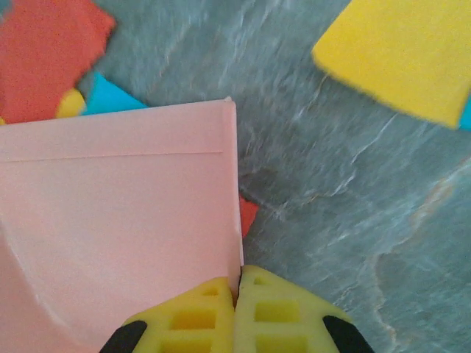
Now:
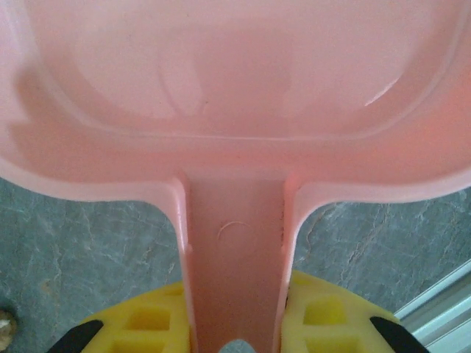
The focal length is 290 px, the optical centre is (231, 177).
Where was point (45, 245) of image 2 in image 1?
out of view
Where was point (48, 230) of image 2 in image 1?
out of view
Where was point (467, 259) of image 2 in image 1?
out of view
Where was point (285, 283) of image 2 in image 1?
moved
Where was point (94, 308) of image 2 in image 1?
out of view
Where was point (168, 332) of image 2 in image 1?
on the gripper
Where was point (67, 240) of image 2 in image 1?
out of view
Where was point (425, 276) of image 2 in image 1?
out of view
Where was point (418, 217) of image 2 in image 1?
out of view
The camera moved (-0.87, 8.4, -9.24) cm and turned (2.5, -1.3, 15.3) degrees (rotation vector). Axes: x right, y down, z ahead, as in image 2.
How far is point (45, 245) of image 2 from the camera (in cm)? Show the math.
In image 1: out of view, so can't triangulate
Depth ≈ 29.1 cm
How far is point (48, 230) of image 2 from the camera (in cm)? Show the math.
In image 1: out of view, so can't triangulate
Depth ≈ 28.4 cm
